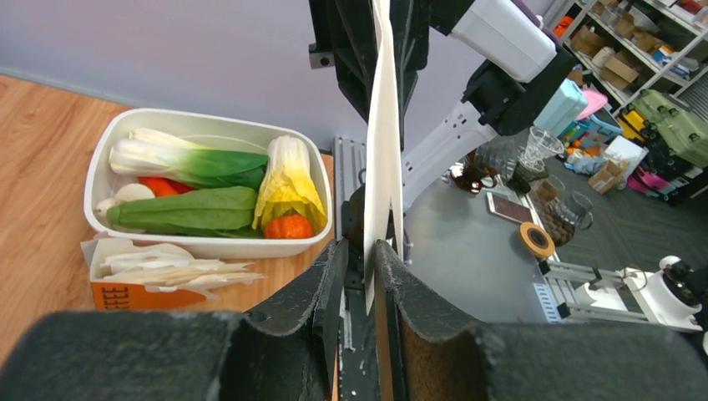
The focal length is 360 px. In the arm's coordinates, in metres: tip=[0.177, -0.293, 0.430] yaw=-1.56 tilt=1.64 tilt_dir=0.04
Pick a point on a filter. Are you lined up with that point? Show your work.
Filter: pixel (382, 150)
Spot straight below the gripper: (357, 246)
Error right in the image ≈ 0.001 m
Error up in the image ≈ 0.029 m
Image right, in the arm's axes = (cos(yaw), sin(yaw)) = (cos(-1.56), sin(-1.56)) = (0.011, -1.000)
Image up, in the arm's axes = (-sin(yaw), cos(yaw)) = (1.000, 0.011)
Move = error right · image right + error up · image up = 0.001 · (0.011, -1.000) + 0.029 · (1.000, 0.011) = (0.029, -0.001) m
Goal = tip + move = (0.177, -0.293) + (0.029, -0.001) = (0.206, -0.294) m
Distance to move = √(0.029² + (-0.001)²) = 0.029 m
Lined up (within 0.02 m)? 0.029 ≥ 0.02, so no
